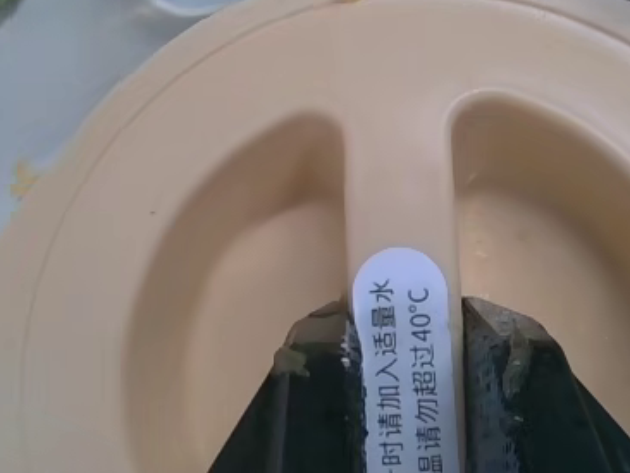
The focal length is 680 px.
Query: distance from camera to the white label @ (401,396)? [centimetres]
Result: Approximately 8.9 centimetres.
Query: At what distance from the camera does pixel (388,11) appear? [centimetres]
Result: Approximately 11.3 centimetres.
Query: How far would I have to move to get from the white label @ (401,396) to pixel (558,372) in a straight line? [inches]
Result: Approximately 0.9 inches.
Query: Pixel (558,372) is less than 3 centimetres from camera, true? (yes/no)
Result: No.
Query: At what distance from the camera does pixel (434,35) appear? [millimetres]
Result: Approximately 111 millimetres.
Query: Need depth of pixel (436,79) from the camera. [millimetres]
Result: Approximately 108 millimetres.
